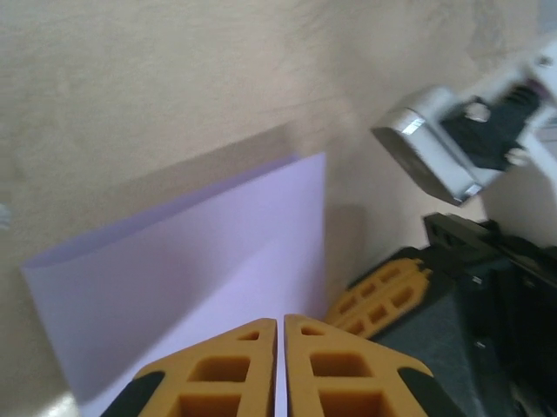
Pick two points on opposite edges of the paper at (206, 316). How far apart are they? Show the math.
True size ≈ 10.4 cm
Opposite edges: (63, 370), (324, 272)
Apparent size = √((324 − 63)² + (370 − 272)²) = 279 px
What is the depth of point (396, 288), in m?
0.14
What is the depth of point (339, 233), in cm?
16.2
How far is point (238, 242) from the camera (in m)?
0.12
